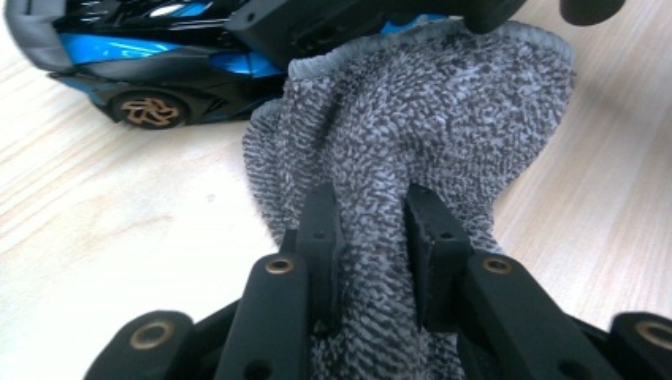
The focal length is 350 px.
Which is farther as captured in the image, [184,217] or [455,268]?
[184,217]

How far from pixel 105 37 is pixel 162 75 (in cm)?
2.2

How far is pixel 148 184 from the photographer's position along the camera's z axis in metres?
0.120

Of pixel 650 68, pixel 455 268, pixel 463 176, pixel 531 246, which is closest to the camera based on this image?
pixel 455 268

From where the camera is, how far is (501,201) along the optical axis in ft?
0.461

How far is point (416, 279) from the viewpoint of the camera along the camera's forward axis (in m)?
0.075

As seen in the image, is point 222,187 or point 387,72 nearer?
point 387,72

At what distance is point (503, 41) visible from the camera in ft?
0.274

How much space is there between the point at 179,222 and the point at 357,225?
0.070 meters

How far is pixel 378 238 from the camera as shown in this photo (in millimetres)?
76

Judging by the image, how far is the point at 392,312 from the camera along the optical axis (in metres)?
0.071

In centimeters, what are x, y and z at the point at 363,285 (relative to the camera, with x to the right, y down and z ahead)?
(0.6, 2.0, 7.3)

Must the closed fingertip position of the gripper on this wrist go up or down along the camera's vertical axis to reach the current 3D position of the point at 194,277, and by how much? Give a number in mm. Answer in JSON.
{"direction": "down", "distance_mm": 21}

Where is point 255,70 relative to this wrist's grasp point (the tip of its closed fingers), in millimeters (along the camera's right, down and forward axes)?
(-36, -47, 1)

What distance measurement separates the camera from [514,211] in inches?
5.52

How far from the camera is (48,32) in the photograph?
0.099m

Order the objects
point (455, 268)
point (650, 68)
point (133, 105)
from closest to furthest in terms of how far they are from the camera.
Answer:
point (455, 268), point (133, 105), point (650, 68)

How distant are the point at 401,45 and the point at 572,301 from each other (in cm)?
11.7

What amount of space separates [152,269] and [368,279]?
0.250 ft

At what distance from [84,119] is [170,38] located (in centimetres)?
4.6

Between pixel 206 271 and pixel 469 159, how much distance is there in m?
0.088

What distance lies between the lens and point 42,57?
93 millimetres

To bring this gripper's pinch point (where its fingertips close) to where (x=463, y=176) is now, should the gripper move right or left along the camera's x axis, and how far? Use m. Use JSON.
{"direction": "right", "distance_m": 0.023}

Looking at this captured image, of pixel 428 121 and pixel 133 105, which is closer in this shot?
pixel 428 121

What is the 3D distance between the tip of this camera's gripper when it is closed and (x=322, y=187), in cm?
2.7

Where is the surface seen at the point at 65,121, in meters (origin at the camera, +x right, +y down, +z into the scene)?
(-0.097, -0.025, 0.122)

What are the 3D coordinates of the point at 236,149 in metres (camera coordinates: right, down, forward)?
(-0.037, -0.015, 0.130)
